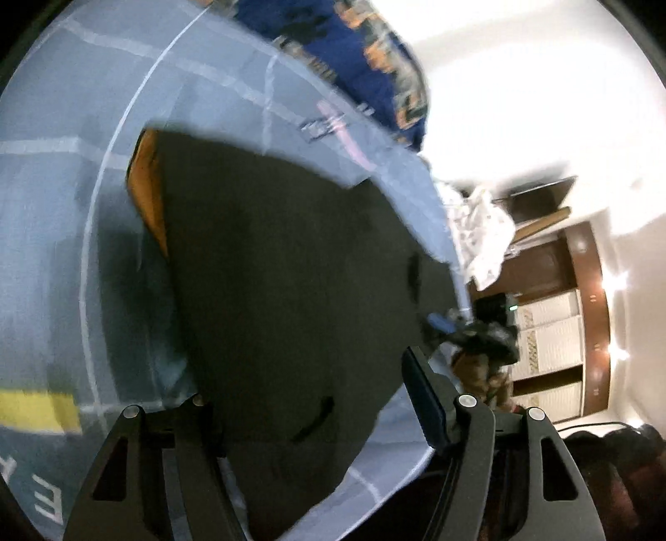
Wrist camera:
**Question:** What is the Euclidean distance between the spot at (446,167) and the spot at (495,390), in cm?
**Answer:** roughly 104.0 cm

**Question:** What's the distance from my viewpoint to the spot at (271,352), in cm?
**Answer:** roughly 14.1 cm

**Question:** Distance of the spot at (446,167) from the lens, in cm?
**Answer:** roughly 104.5 cm

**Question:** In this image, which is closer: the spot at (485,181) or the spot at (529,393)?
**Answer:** the spot at (485,181)

